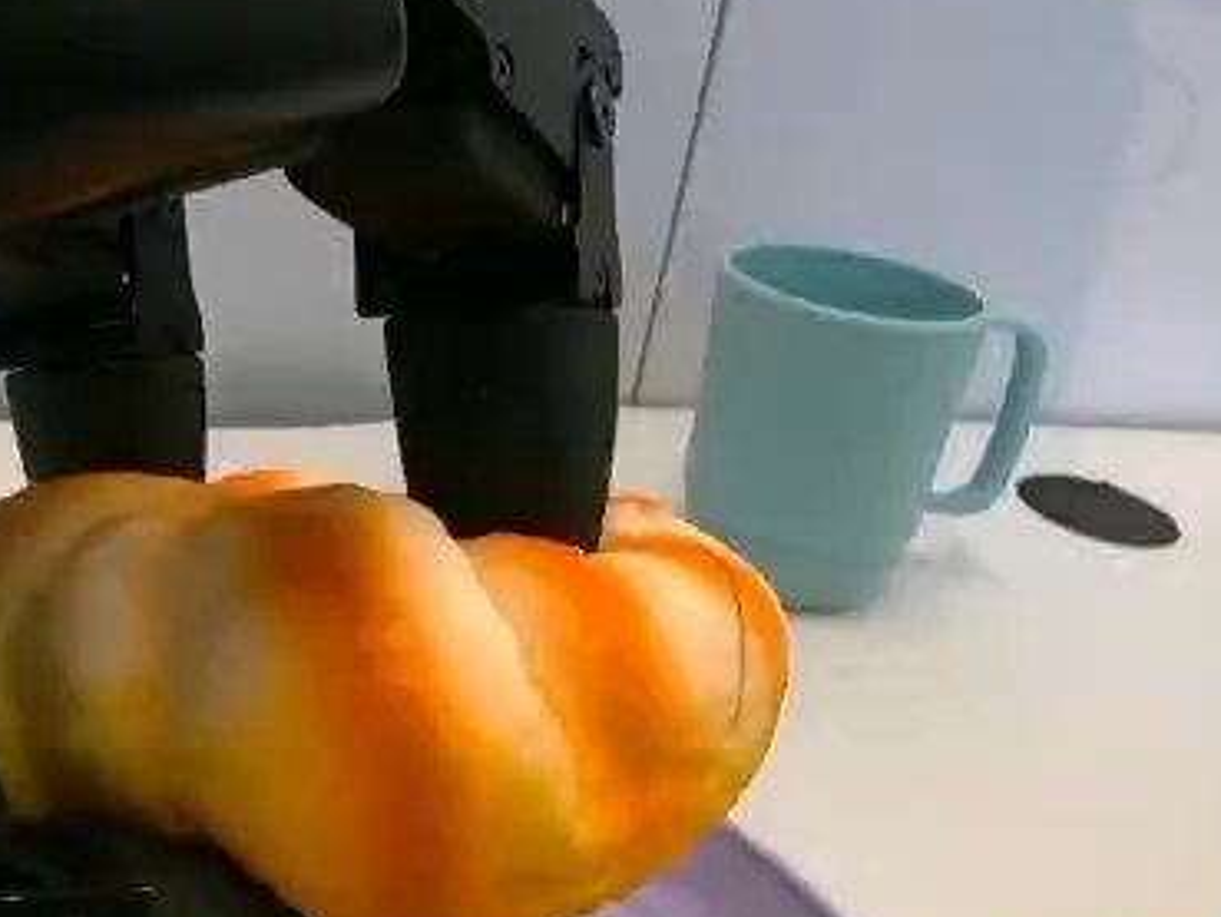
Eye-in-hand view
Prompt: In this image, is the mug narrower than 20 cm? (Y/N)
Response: Y

